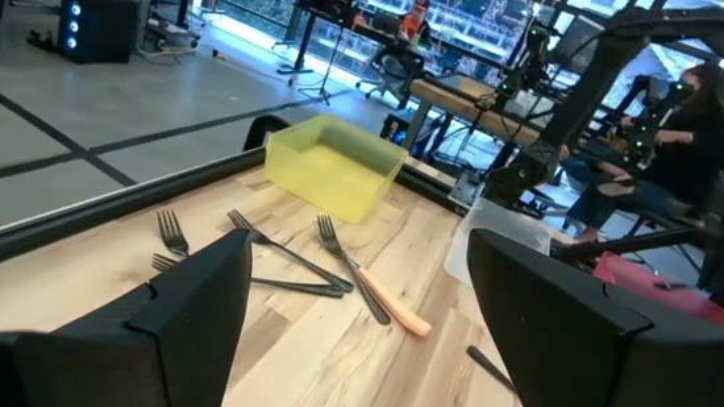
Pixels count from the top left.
1. gripper has to go left to reach the orange handle?
No.
2. How far vertically does the dark fork located at 324,273 sit from the gripper's forward line, in the gripper's own frame?
22.6 centimetres down.
3. How far forward, along the gripper's axis, is the orange handle from the tips of the jaws?
28.5 centimetres.
4. How far away from the viewer does the dark fork located at 324,273 sit?
50.4 centimetres.
5. How far vertically does the orange handle sit from the gripper's forward line, in the gripper's own frame?
25.4 centimetres down.
6. Left/right offset of the dark fork located at 324,273 with respect to the end effector?
0.8 centimetres left.
